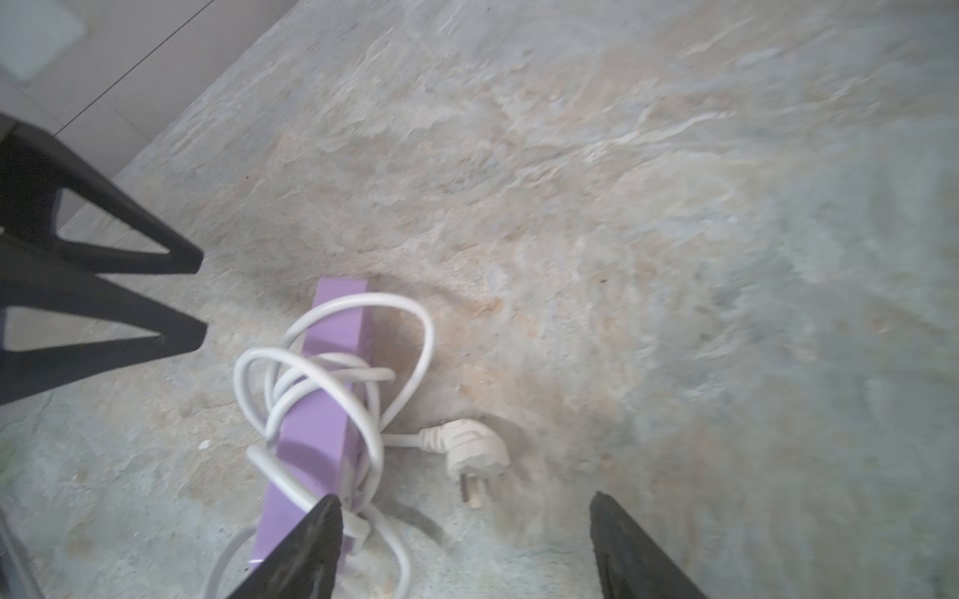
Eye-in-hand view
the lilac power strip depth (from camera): 17.0 centimeters
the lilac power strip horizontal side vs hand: left
